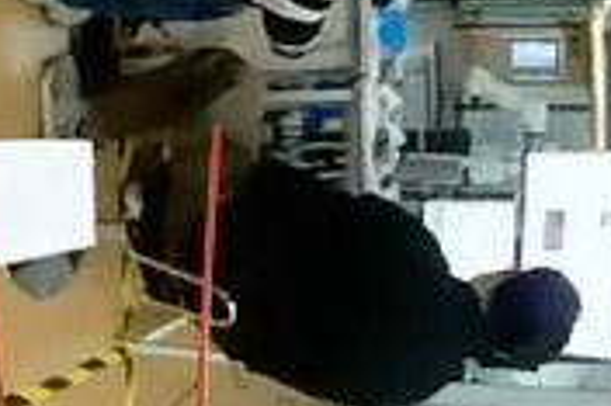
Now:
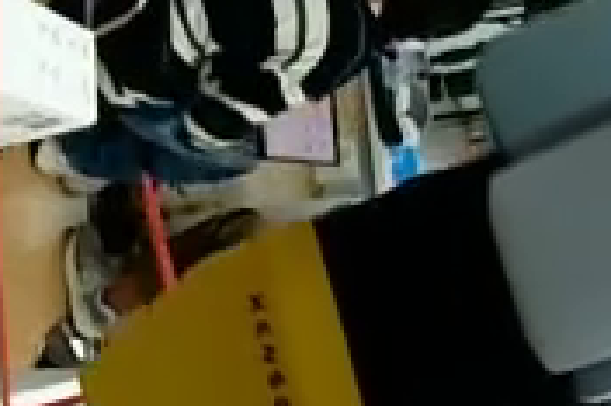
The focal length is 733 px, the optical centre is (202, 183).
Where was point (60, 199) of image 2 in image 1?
[41, 29]
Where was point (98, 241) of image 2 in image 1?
[76, 73]
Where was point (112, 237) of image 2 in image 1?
[91, 72]
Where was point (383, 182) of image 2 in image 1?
[369, 40]
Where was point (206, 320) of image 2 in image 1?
out of view
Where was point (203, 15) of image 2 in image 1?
out of view
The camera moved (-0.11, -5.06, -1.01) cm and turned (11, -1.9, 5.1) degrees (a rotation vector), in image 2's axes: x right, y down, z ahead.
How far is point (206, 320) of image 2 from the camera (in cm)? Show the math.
In image 1: out of view, so can't triangulate
Depth ≈ 8.7 cm
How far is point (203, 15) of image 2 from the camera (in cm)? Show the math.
In image 1: out of view, so can't triangulate
Depth ≈ 113.9 cm
